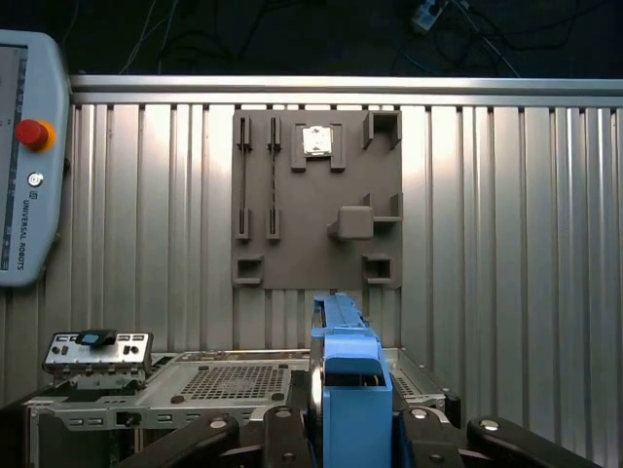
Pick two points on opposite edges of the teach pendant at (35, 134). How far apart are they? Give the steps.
Real span ~ 29.1 cm
Opposite edges: (35, 32), (35, 281)
Span in pixels = 281 - 32 = 249 px
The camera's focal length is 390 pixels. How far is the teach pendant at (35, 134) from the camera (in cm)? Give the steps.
Distance from the camera = focal length * real span / span in pixels = 390 * 29.1 / 249 = 45.6 cm
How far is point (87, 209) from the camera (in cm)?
47.2
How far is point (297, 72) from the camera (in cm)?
132.7
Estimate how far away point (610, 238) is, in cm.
48.4
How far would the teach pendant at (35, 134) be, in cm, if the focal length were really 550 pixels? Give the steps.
Distance from the camera = focal length * real span / span in pixels = 550 * 29.1 / 249 = 64.3 cm
